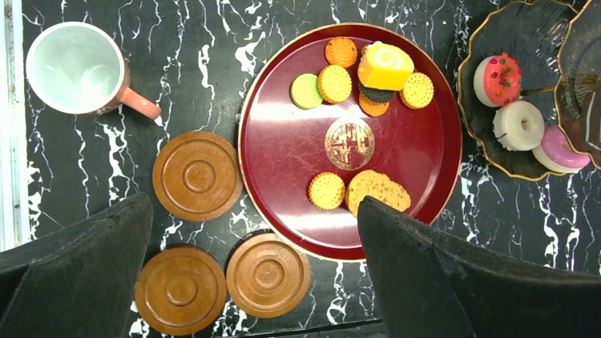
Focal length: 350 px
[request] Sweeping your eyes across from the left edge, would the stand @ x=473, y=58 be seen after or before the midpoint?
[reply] After
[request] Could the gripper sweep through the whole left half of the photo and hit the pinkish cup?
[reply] Yes
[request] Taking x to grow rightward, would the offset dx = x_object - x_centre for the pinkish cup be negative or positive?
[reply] Negative
